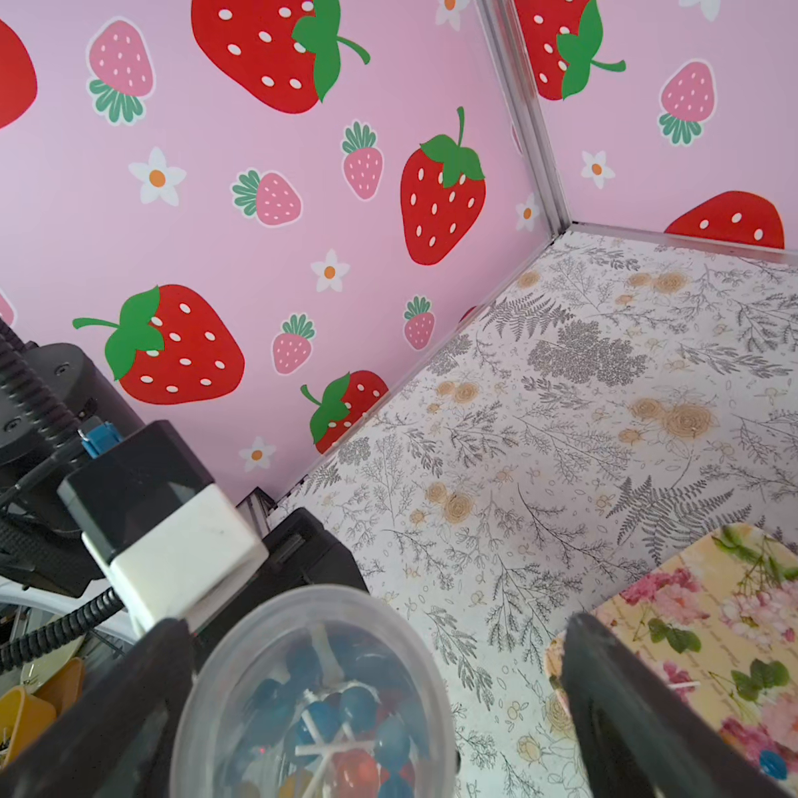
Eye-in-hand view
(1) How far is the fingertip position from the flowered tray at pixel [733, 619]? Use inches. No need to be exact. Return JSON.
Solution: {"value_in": 16}
